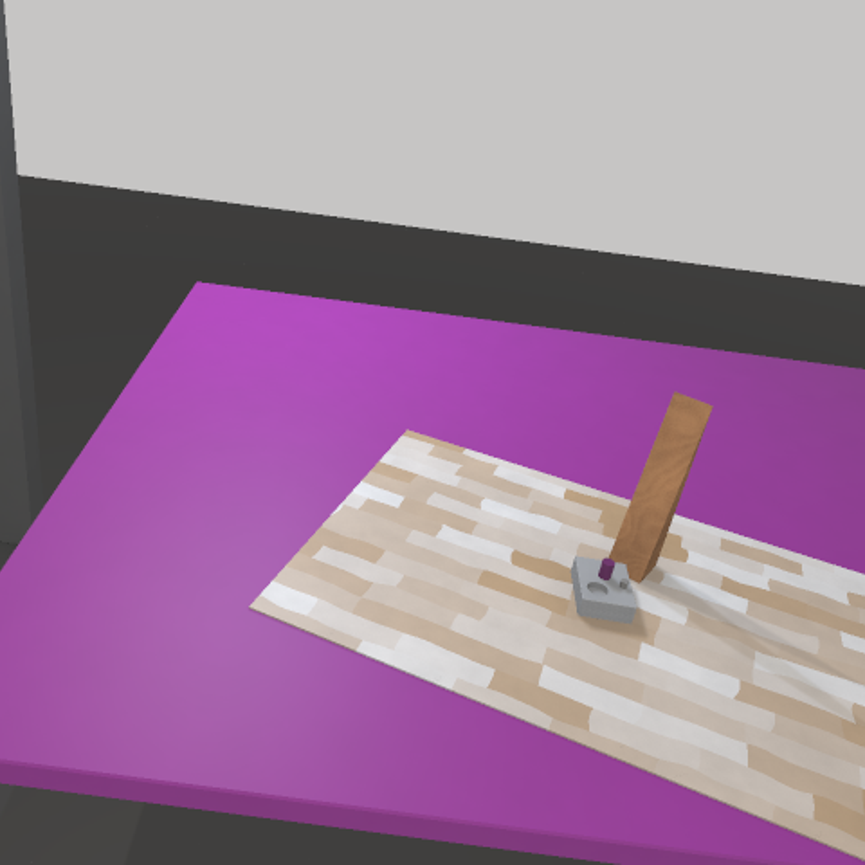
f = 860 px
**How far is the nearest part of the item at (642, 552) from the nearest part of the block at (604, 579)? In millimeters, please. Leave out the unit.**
9

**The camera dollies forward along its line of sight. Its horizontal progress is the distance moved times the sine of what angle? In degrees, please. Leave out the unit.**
61

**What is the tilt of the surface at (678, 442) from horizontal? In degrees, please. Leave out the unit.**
77

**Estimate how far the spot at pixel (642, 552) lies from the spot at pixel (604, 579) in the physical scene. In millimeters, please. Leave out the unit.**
65

